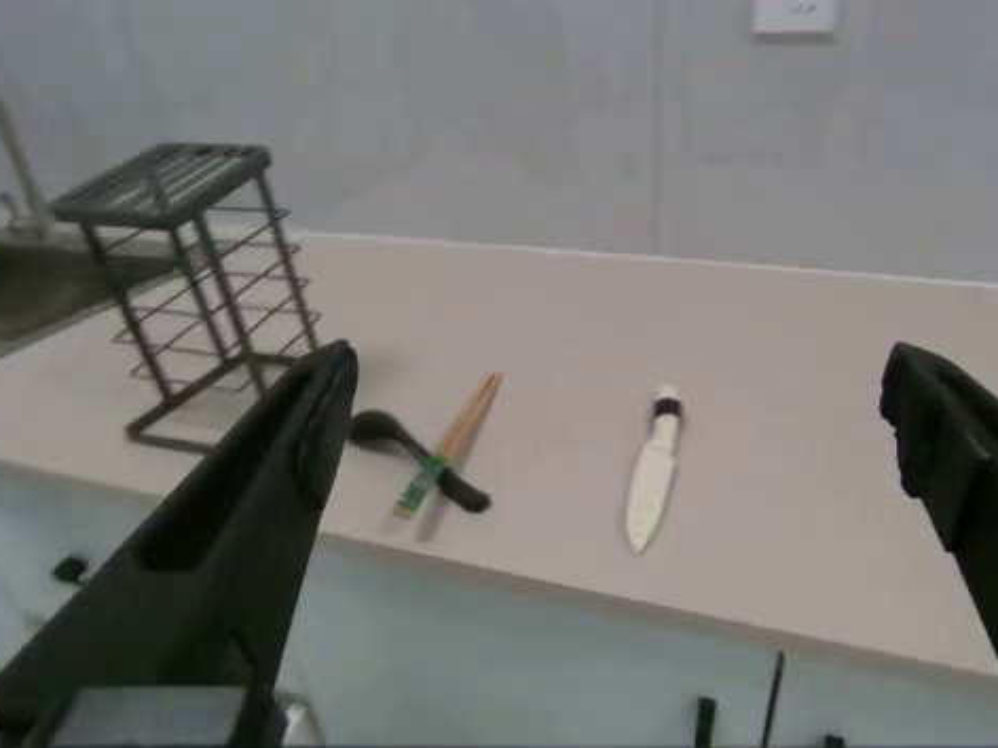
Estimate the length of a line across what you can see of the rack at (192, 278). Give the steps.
Physical size ≈ 22.3 cm
Edge pixels: (148, 148), (230, 391)
Size in pixels = √((230 - 148)² + (391 - 148)²) = 256 px
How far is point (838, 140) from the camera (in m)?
0.834
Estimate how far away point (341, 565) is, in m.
0.505
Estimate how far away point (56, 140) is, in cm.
116.0
